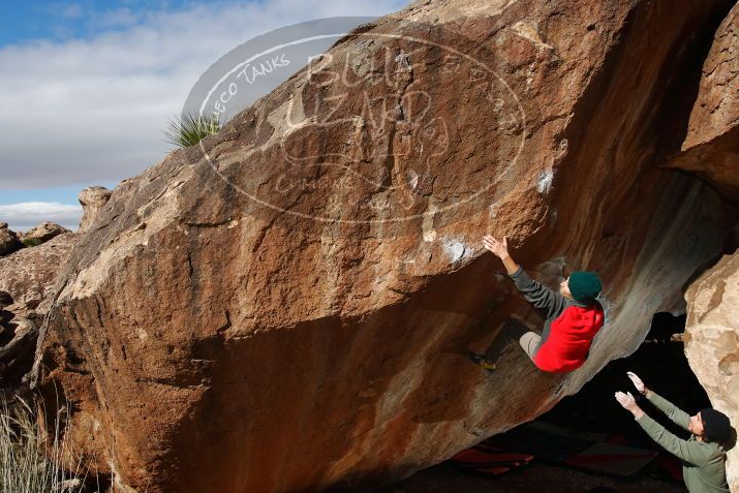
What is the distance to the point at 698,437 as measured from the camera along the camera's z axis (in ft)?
12.9

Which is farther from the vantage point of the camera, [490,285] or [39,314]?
[39,314]

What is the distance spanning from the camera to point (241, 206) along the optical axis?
3.40m

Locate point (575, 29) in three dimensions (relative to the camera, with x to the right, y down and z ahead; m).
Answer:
(0.94, -0.99, 3.40)

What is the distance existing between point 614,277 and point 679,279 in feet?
1.81

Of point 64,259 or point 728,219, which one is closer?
point 728,219

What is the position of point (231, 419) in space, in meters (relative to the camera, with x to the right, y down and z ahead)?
(-0.72, 0.89, 3.85)

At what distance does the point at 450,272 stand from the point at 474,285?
26 centimetres

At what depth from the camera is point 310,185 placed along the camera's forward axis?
135 inches

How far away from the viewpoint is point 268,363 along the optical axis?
3.65 metres

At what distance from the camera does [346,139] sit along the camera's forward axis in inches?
135

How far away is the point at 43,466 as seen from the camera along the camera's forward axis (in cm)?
420

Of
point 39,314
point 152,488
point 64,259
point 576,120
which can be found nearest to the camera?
point 576,120

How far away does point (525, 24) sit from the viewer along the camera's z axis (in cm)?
342

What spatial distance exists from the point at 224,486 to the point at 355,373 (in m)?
1.10

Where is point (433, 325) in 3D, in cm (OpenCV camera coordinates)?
(33, 40, 383)

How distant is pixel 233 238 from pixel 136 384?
0.95 meters

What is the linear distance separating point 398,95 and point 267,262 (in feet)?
3.22

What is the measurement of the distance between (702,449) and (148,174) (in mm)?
3375

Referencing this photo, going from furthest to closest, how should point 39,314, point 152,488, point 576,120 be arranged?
point 39,314
point 152,488
point 576,120

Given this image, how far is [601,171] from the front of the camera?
388 centimetres

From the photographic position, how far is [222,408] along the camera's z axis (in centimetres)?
379

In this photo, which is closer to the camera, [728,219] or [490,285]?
[490,285]
